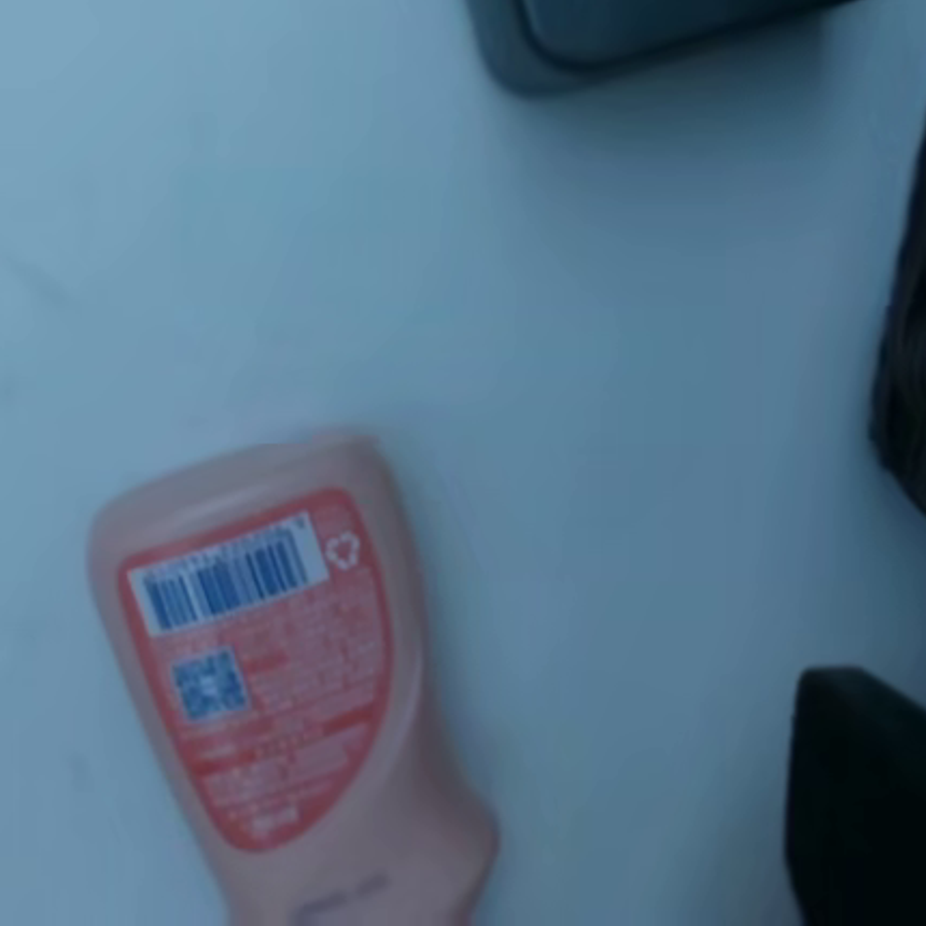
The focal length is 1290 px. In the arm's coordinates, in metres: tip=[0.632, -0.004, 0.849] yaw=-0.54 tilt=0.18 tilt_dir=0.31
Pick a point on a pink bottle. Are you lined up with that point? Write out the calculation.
Pink bottle: pixel (270, 668)
Spot straight below the gripper: (265, 442)
Error right in the image ≈ -0.001 m
Error up in the image ≈ -0.034 m
Image right, in the arm's axes = (cos(yaw), sin(yaw)) = (cos(-0.54), sin(-0.54)) = (0.858, -0.514)
Image up, in the arm's axes = (-sin(yaw), cos(yaw)) = (0.514, 0.858)
Move = error right × image right + error up × image up = -0.001 × (0.858, -0.514) + (-0.034) × (0.514, 0.858) = (-0.018, -0.029) m
Target = tip + move = (0.632, -0.004) + (-0.018, -0.029) = (0.614, -0.033) m
Distance to move = √((-0.018)² + (-0.029)²) = 0.034 m
Lined up (within 0.02 m)? 0.034 ≥ 0.02, so no
